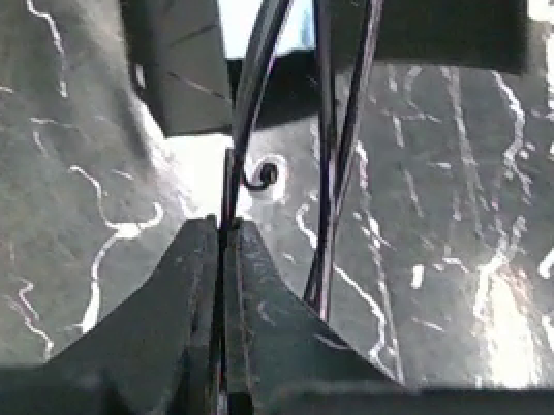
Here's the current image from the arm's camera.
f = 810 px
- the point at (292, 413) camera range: 39 mm
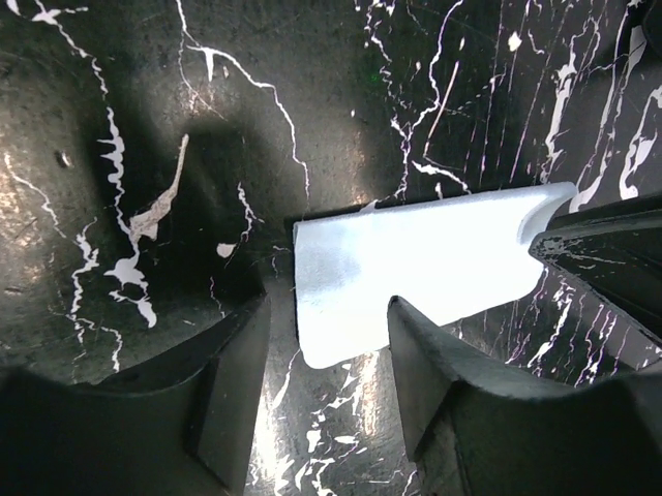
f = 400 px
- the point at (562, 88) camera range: 178 mm
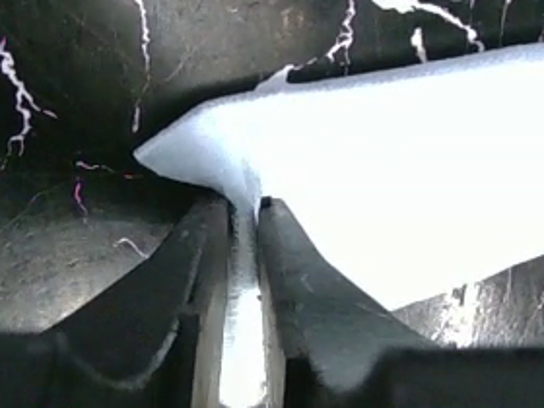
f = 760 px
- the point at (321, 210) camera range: 164 mm
